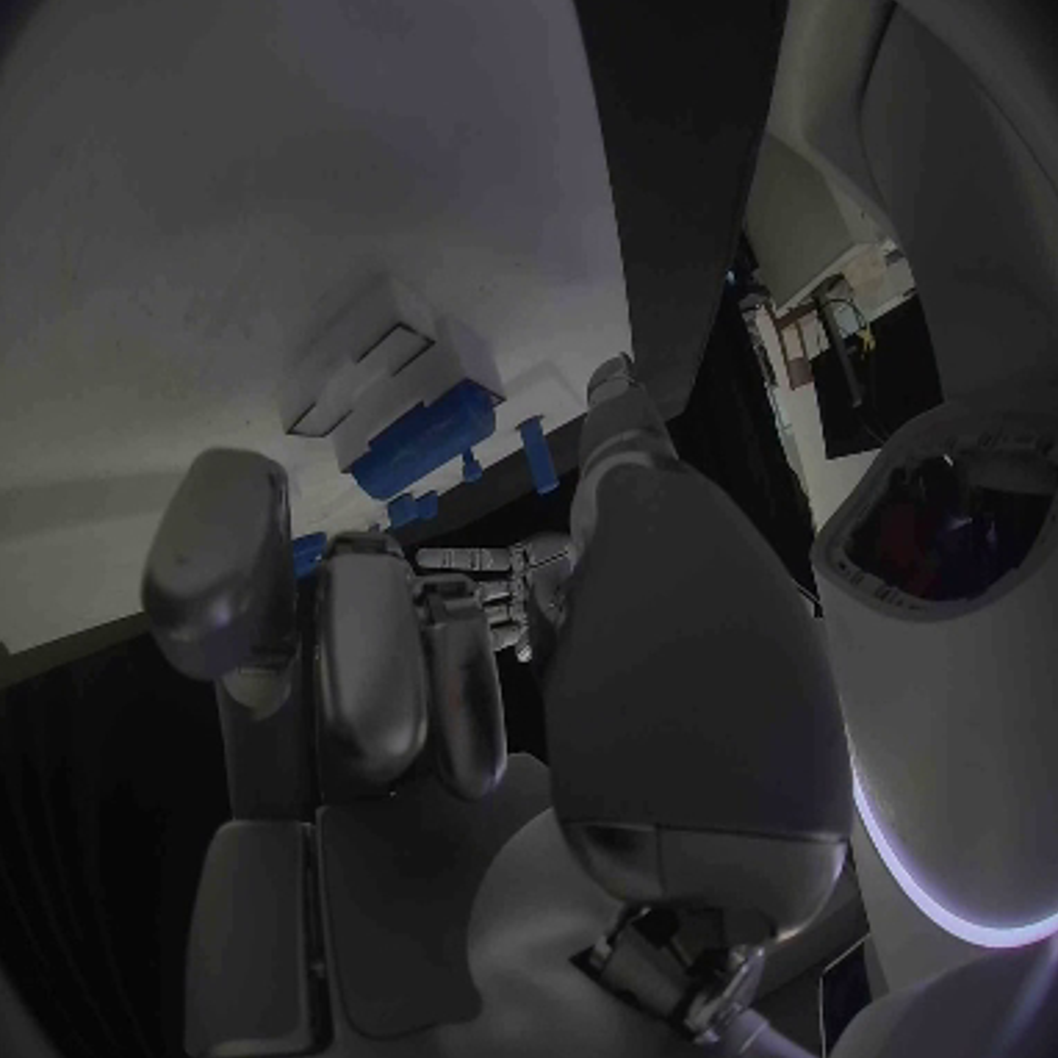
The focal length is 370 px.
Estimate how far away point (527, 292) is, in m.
0.125
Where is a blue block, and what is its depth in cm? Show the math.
Position in the image: (425, 436)
Edges: (357, 483), (490, 397)
Apparent size = sqrt((490 - 357)**2 + (483 - 397)**2) = 158 px
Physical size ~ 6.1 cm
Depth = focal length * physical size / apparent size = 370 * 6.1 / 158 = 14.3 cm
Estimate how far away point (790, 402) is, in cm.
211.1
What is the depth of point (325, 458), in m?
0.171
